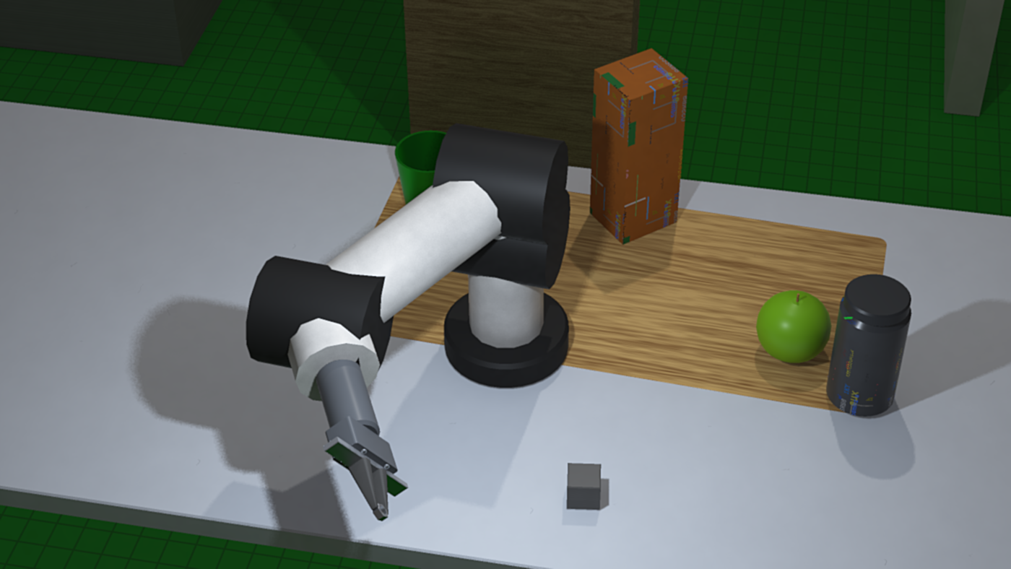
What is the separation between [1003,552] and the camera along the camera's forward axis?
1.643 metres

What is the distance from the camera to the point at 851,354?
172.3 cm

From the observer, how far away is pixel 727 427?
1.768 metres

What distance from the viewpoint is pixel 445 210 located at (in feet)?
5.360

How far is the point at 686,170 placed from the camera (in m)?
3.603

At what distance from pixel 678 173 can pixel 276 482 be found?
59.1 centimetres

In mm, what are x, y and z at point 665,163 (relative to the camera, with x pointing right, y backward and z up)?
(181, -1940, 137)

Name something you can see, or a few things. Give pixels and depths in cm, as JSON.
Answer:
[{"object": "box", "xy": [637, 144], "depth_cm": 189.6}, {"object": "block", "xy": [583, 486], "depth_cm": 166.5}]

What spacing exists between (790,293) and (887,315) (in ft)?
0.505

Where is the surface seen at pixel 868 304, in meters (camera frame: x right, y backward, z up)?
(0.358, -1.693, -0.020)

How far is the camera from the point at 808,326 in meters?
1.789

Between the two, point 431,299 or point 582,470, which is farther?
point 431,299

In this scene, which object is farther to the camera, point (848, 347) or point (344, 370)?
point (848, 347)

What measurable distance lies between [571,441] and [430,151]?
1.402 feet

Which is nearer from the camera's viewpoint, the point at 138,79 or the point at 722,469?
the point at 722,469

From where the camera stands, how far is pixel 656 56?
1.908 meters

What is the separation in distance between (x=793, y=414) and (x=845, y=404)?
0.054 metres

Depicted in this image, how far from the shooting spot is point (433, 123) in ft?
11.711
